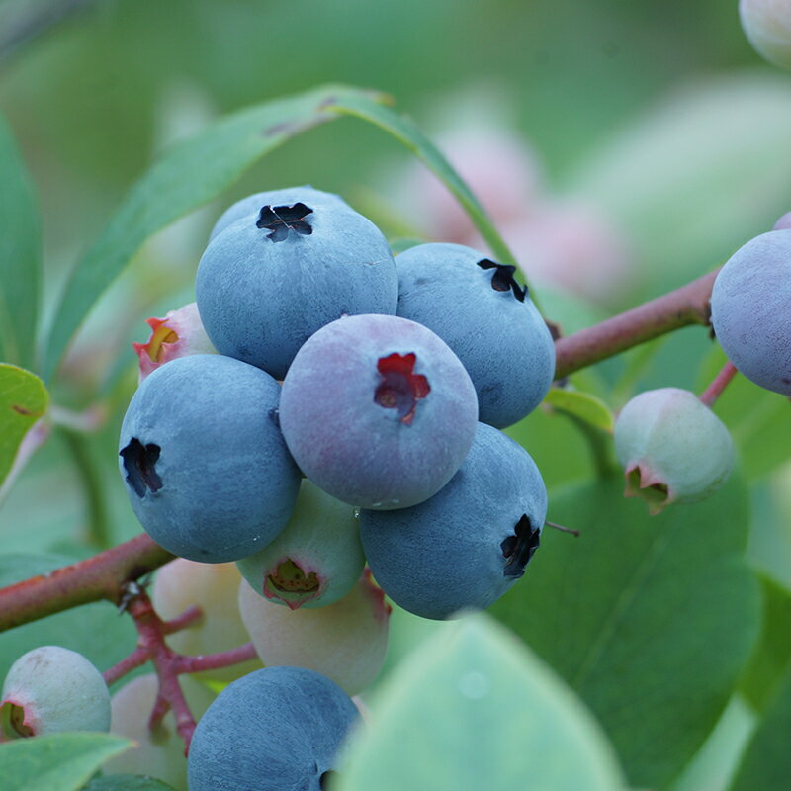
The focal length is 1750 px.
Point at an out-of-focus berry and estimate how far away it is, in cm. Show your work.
Position in the image: (322, 635)
Endpoints: (245, 625), (386, 641)
Span in pixels = sqrt((386 - 245)**2 + (641 - 625)**2) = 142 px
Real span ~ 1.1 cm
Distance from the camera = focal length * real span / span in pixels = 1750 * 1.1 / 142 = 13.6 cm
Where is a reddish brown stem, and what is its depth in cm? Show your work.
Position in the image: (636, 325)
Endpoints: (555, 367), (713, 284)
Span in pixels = sqrt((713 - 555)**2 + (367 - 284)**2) = 178 px
Real span ~ 1.4 cm
Distance from the camera = focal length * real span / span in pixels = 1750 * 1.4 / 178 = 13.8 cm
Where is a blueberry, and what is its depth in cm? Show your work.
Position in the image: (208, 459)
Endpoints: (190, 356), (227, 560)
Span in pixels = sqrt((227 - 190)**2 + (560 - 356)**2) = 207 px
Real span ~ 1.4 cm
Distance from the camera = focal length * real span / span in pixels = 1750 * 1.4 / 207 = 11.8 cm
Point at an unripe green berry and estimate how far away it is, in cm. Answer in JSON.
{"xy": [671, 448], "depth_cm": 13.0}
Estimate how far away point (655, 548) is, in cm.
15.7
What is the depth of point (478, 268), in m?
0.13
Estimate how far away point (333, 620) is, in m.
0.13
